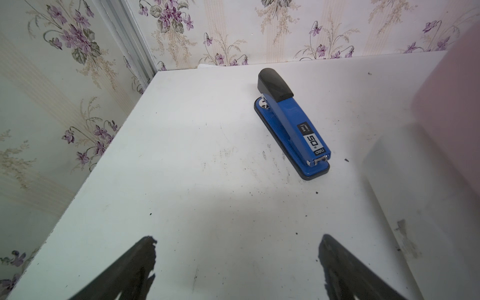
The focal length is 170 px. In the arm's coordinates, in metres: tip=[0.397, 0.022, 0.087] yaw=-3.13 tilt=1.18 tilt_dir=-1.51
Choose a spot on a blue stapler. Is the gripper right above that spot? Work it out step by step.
Blue stapler: pixel (285, 120)
Spot straight below the gripper: (247, 265)
Offset right in the picture ≈ 0.056 m
Offset up in the picture ≈ 0.130 m
Picture right, in the arm's axes = (cos(yaw), sin(yaw)) = (cos(-3.13), sin(-3.13)) = (-1.000, -0.012)
Picture up, in the arm's axes = (-sin(yaw), cos(yaw)) = (0.012, -1.000)
Move = offset right × picture right + offset up × picture up = 0.056 × (-1.000, -0.012) + 0.130 × (0.012, -1.000) = (-0.054, -0.131) m
Target = tip + move = (0.397, 0.022) + (-0.054, -0.131) = (0.343, -0.109) m
Length of the move = √((-0.054)² + (-0.131)²) = 0.142 m
Lined up (within 0.02 m)? 0.142 ≥ 0.02, so no
